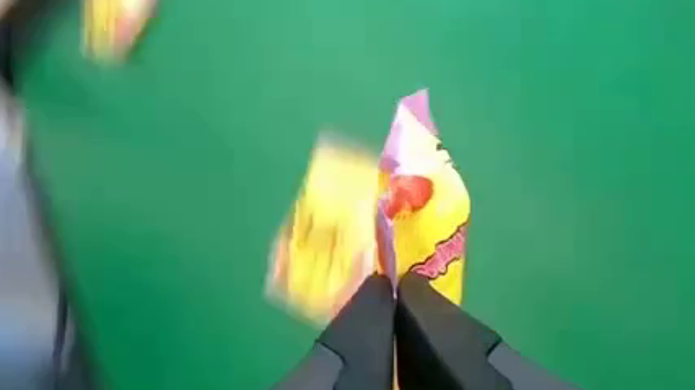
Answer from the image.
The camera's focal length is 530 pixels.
What's the camera's distance to the surface at (399, 31)? In cm, please. Tell me briefly.
32.7 centimeters from the camera.
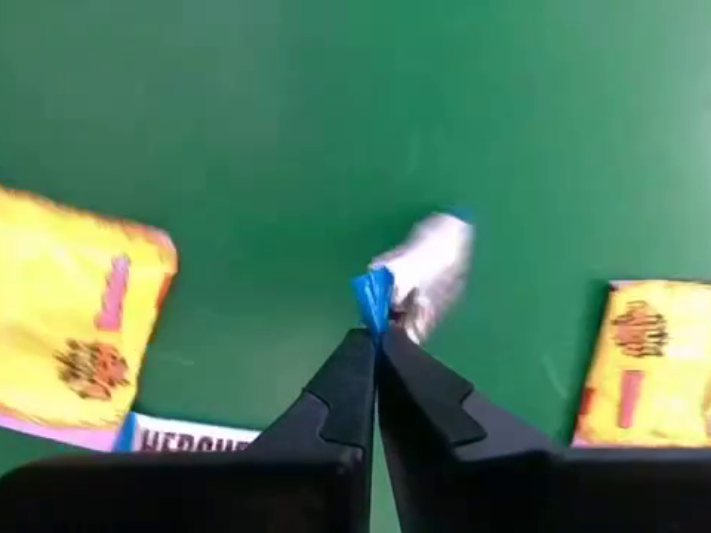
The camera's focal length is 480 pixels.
What's the camera's distance to the surface at (659, 159)? In cm, please. Tell me briefly.
19.6 centimeters from the camera.
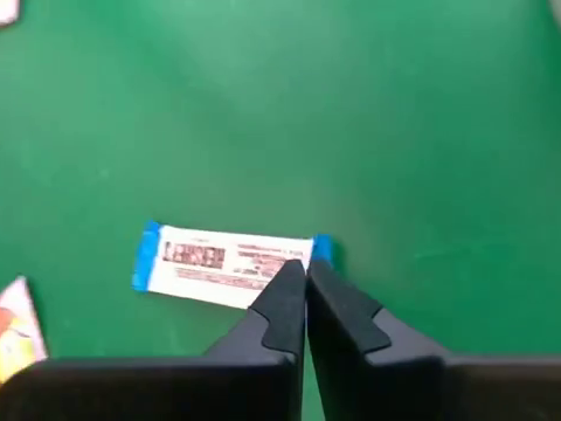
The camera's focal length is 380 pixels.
What's the camera's distance to the surface at (37, 234)? In cm, please. Tell me briefly.
20.7 centimeters from the camera.
